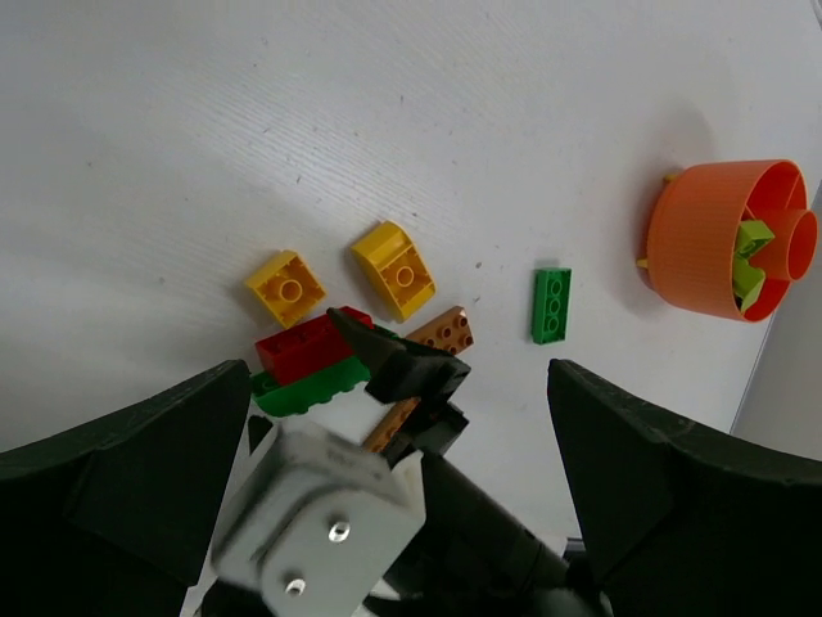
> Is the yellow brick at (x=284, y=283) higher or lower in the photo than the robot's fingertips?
Higher
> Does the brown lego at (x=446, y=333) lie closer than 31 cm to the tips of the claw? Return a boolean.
True
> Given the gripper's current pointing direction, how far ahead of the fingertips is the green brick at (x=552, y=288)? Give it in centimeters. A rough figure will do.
21 cm
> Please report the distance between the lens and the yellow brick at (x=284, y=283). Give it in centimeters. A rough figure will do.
28 cm
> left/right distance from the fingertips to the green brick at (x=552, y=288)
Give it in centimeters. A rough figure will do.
Right 12 cm
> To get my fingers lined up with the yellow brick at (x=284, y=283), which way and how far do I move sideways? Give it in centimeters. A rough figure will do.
Left 7 cm
